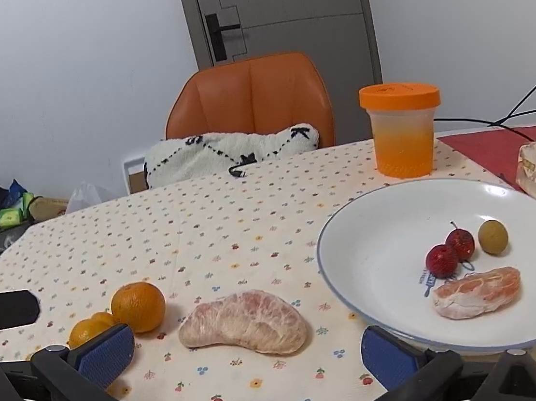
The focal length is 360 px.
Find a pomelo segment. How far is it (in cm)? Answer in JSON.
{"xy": [246, 321], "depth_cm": 23.8}
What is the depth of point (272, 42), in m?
1.511
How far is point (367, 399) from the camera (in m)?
0.179
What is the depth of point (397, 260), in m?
0.266
